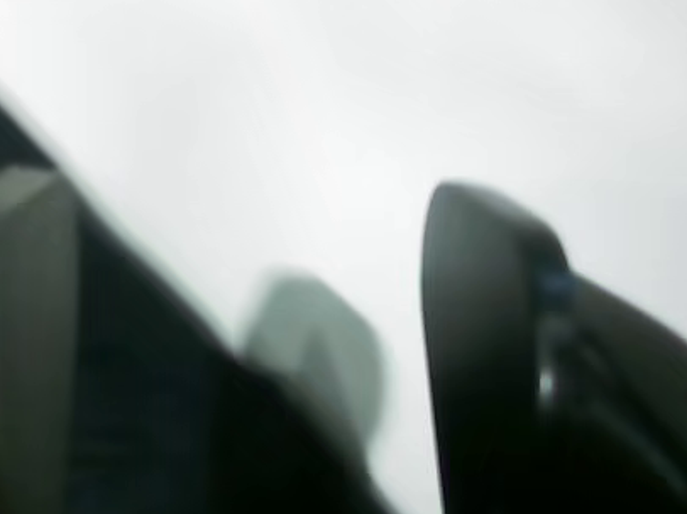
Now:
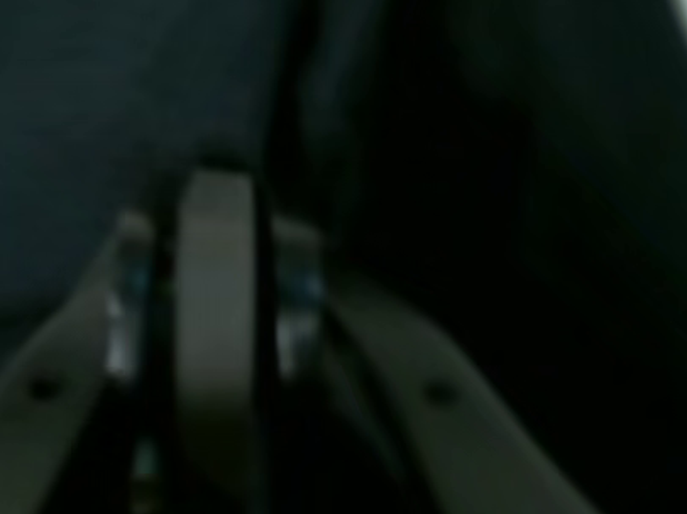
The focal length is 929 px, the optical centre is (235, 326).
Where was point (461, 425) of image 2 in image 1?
on the gripper
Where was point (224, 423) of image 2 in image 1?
moved
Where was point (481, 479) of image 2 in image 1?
on the gripper
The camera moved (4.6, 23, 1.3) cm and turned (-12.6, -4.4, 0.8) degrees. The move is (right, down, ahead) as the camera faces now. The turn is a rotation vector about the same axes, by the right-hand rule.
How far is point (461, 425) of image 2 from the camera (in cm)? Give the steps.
Same point in image 1: it moves with the camera, so can't triangulate
Estimated depth ≈ 8.0 cm
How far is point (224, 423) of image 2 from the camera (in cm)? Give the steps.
Same point in image 1: it moved, so can't triangulate
Estimated depth ≈ 9.3 cm
